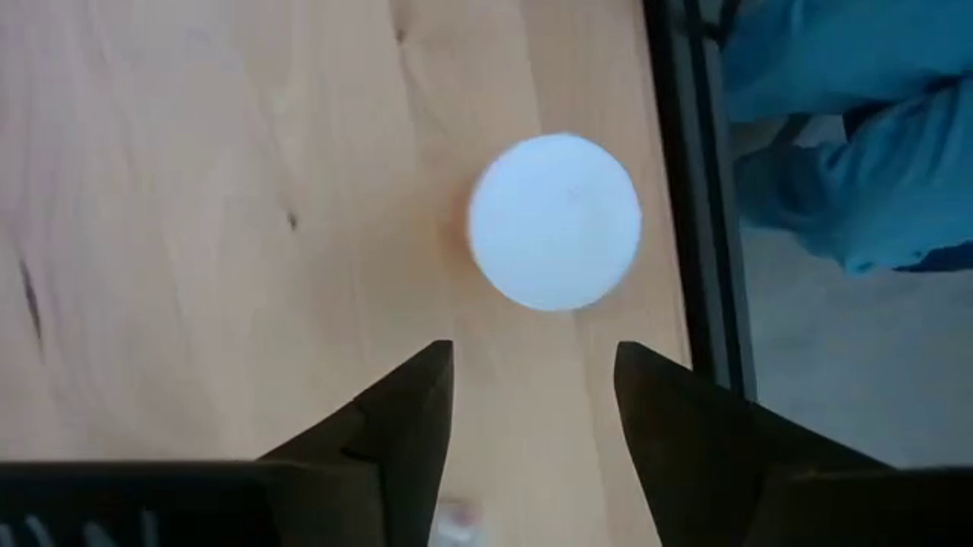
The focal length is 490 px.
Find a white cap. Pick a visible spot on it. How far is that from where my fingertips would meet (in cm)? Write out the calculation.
Where the fingertips would meet: at (536, 364), depth ≈ 11.0 cm
White cap: at (554, 224), depth ≈ 12.2 cm
Forward = object depth - fingertip depth = 12.2 - 11.0 = 1.2 cm
Right of the fingertips ≈ 0.6 cm
Down from the fingertips ≈ -3.3 cm
Total distance = √(forward² + right² + down²) = √(1.2² + 0.6² + (-3.3)²) = 3.6 cm
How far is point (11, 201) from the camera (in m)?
0.158
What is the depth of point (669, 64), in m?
0.193
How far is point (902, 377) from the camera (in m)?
1.061
